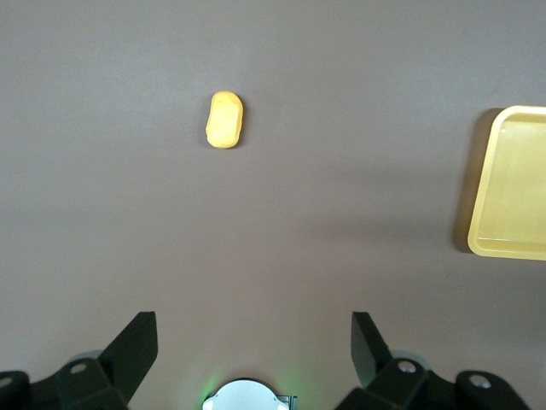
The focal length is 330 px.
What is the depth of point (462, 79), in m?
0.550
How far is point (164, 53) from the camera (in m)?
0.564
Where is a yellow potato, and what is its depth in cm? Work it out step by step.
Pixel: (224, 123)
Opposite edges: (219, 147), (231, 93)
Size in pixels = √((231 - 219)² + (147 - 93)²) = 55 px
Actual size ≈ 8.9 cm
Depth = focal length × actual size / size in pixels = 330 × 8.9 / 55 = 53.4 cm
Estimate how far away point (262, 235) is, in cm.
62.6
